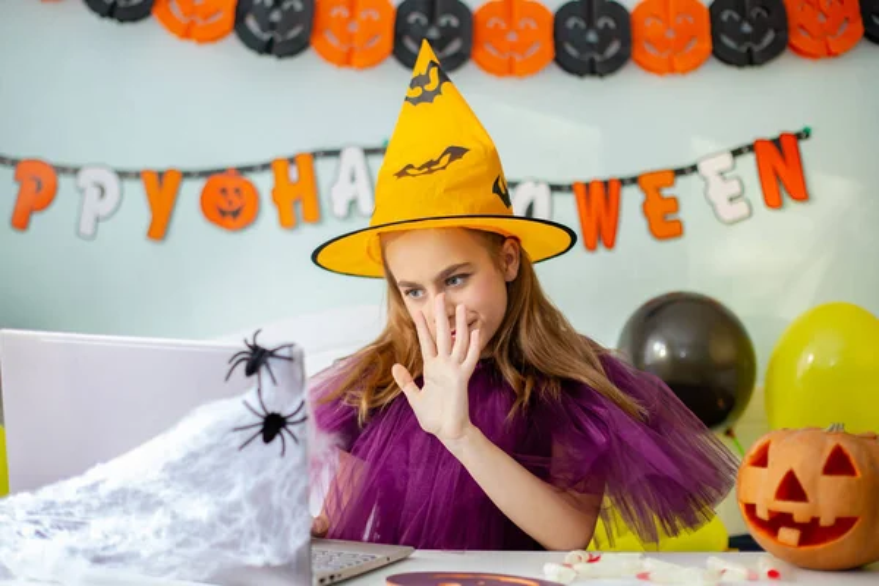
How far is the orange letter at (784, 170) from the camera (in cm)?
343.0
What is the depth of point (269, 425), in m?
0.994
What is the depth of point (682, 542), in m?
2.374
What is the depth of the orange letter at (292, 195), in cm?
351.8
